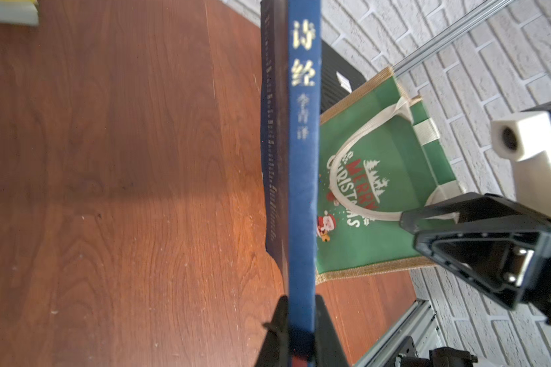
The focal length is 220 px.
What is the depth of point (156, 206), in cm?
25.8
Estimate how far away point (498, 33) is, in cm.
61.3
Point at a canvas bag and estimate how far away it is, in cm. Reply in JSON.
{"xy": [381, 148], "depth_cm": 31.5}
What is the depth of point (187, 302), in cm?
25.0
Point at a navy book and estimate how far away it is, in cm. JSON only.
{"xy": [301, 122], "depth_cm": 5.4}
